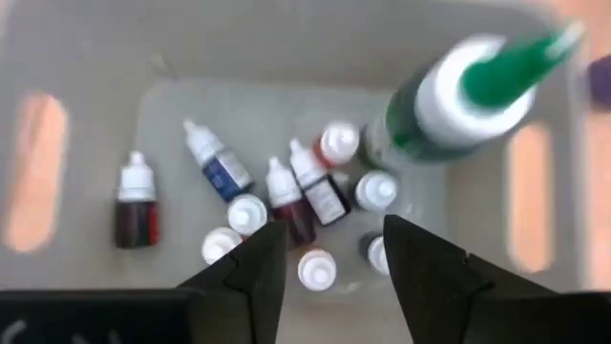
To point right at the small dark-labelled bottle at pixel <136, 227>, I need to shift 3.8 inches left and 1.0 inches down.
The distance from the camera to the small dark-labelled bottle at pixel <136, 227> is 6.1 inches.
